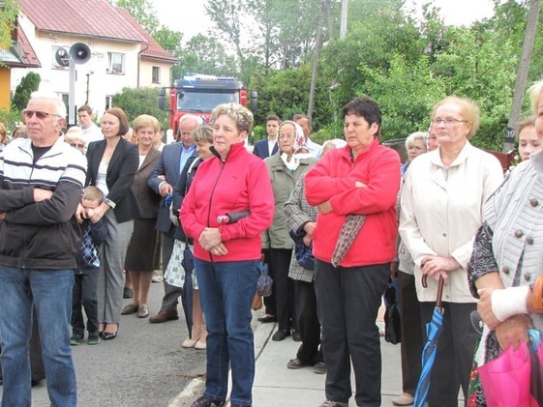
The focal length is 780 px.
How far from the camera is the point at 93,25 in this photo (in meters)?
50.8

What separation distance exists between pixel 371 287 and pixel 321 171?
0.90 m

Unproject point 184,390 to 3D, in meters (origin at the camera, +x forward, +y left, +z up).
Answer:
(6.09, 0.68, -1.46)

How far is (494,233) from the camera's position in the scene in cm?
328

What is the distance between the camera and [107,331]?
25.3ft

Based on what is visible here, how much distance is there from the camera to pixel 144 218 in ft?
28.6

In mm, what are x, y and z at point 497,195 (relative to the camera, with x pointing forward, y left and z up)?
(3376, -963, 33)

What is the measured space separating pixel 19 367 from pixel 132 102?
4570 cm

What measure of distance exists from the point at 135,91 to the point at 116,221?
4368cm

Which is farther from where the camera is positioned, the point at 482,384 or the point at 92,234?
the point at 92,234

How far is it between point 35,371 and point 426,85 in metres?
15.0

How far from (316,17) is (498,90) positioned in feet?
149

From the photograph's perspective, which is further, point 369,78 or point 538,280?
point 369,78

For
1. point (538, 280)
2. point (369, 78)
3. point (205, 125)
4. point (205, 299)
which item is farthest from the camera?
point (369, 78)

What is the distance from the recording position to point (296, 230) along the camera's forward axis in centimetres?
626

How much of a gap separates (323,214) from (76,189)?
1663 mm

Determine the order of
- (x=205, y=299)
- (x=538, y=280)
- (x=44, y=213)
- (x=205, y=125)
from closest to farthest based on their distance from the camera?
(x=538, y=280) < (x=44, y=213) < (x=205, y=299) < (x=205, y=125)

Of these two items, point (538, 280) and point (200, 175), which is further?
point (200, 175)

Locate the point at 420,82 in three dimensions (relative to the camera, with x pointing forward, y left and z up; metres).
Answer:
(19.24, -3.64, 2.96)

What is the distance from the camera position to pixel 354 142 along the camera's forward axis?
532 cm

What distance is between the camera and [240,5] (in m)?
78.9

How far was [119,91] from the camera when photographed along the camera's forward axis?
5410 centimetres

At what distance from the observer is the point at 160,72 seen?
200 ft
